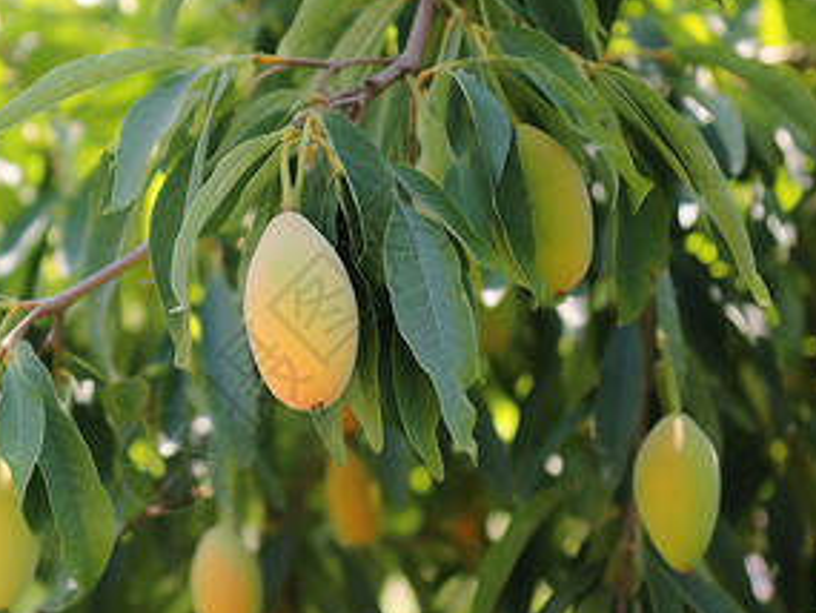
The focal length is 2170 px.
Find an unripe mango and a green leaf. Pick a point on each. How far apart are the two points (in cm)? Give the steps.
Unripe mango: at (302, 313), depth ≈ 109.8 cm
Green leaf: at (78, 84), depth ≈ 121.5 cm
Difference in the image plane ≈ 18.0 cm
Depth difference = 121.5 − 109.8 = 11.7 cm
Distance = √(difference in the image plane² + depth difference²) = √(18.0² + 11.7²) = 21.5 cm
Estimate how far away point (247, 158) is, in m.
1.155
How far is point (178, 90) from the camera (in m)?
1.223
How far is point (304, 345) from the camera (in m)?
1.098
